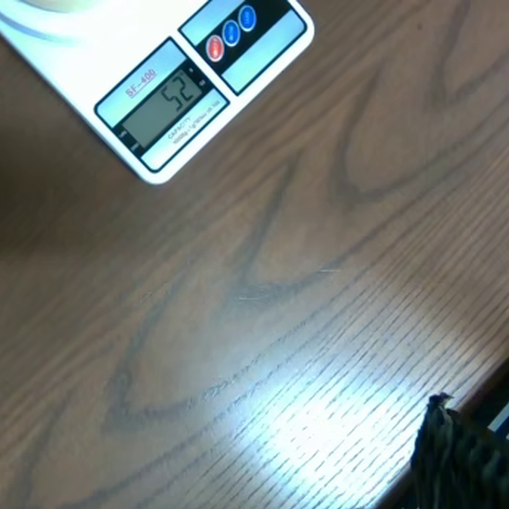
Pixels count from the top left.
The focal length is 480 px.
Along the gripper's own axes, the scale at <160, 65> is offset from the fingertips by 0.019 m to the left, 0.054 m up and 0.250 m forward.
